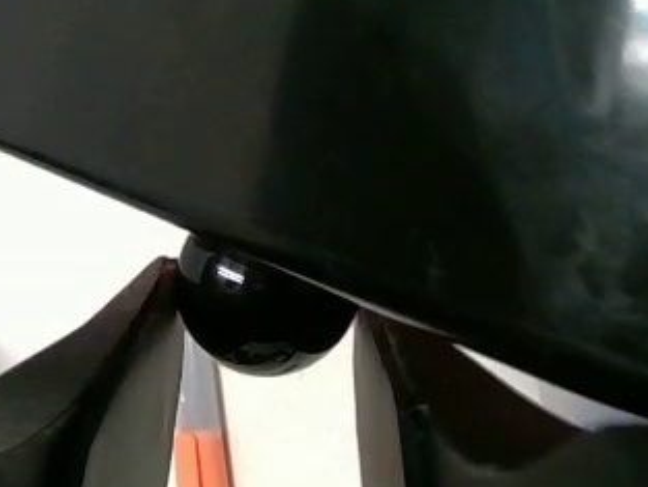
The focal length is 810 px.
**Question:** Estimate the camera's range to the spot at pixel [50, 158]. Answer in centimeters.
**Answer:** Depth: 12.2 cm.

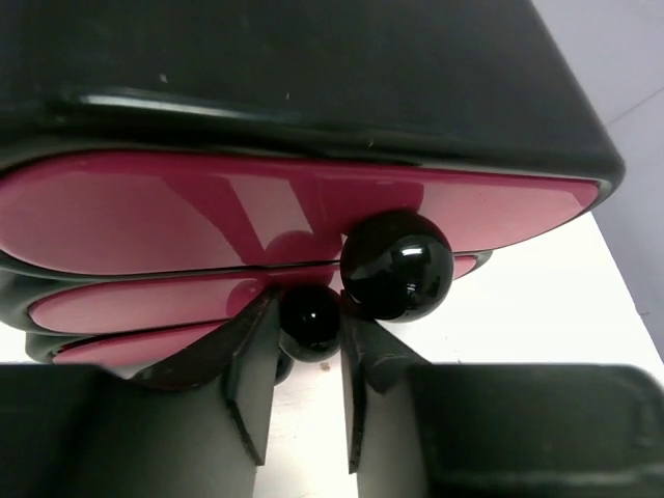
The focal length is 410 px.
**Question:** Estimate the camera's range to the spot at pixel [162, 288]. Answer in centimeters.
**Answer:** Depth: 12.4 cm.

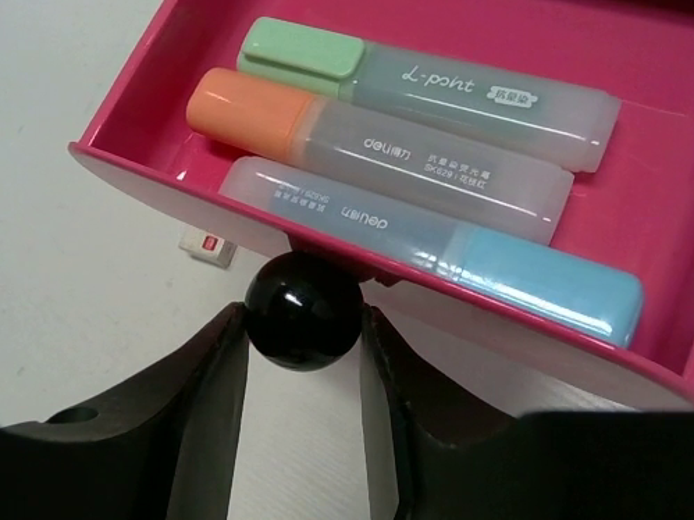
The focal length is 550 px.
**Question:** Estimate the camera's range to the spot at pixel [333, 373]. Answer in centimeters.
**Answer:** Depth: 30.1 cm.

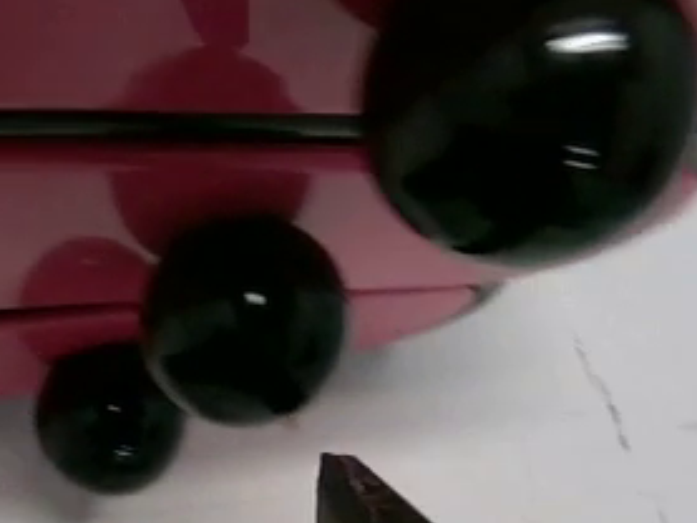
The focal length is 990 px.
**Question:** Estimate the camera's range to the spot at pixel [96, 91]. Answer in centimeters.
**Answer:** Depth: 10.4 cm.

